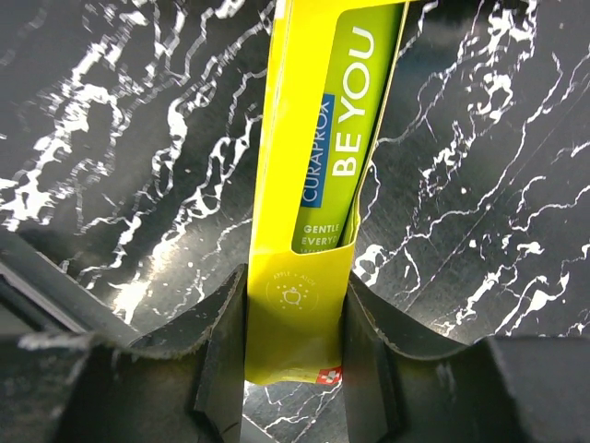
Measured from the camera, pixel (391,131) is 326 mm away.
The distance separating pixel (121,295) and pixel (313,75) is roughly 316 mm.
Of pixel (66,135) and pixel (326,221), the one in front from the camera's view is pixel (326,221).
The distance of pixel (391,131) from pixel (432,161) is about 47 mm.
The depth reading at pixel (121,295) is 334 mm.
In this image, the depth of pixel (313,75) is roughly 87 mm.
